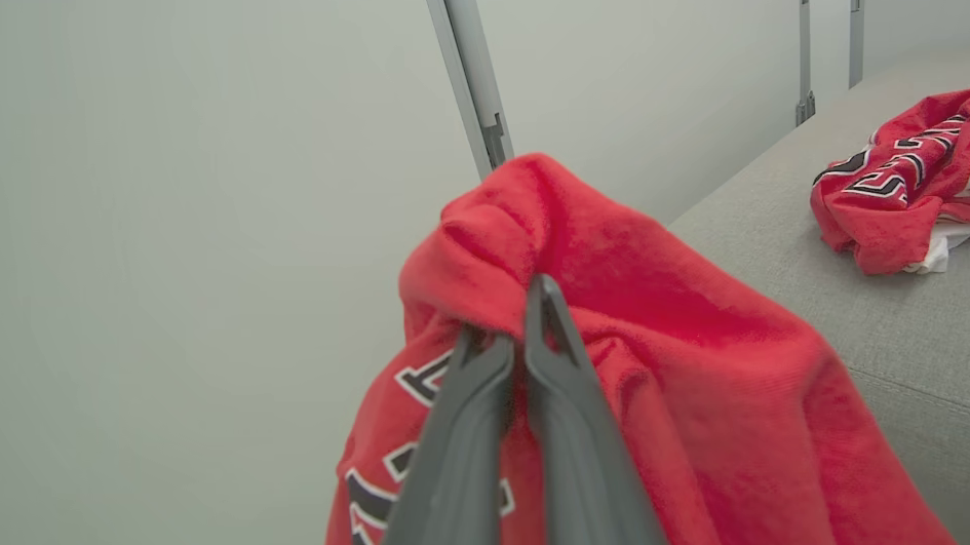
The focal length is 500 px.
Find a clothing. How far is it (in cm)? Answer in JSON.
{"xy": [902, 201], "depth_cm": 39.5}
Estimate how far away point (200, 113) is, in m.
0.48
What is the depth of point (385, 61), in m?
0.60
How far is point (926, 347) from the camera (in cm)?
35.5
